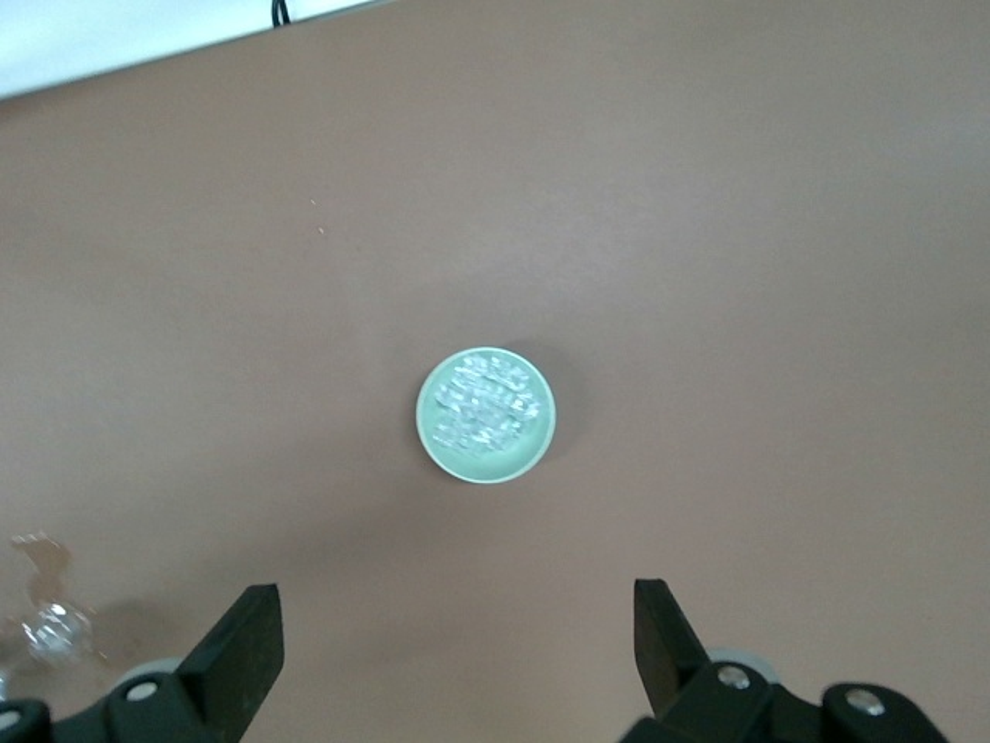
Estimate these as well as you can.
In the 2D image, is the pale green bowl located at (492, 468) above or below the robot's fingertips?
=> Above.
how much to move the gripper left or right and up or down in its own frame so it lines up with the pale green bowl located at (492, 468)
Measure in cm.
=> 0.9 to the right; 8.8 down
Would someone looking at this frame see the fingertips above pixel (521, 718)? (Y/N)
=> Y.
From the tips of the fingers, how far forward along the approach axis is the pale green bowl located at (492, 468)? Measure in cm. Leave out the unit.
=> 44.1
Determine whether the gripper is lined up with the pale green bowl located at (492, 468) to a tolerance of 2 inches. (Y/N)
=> N.
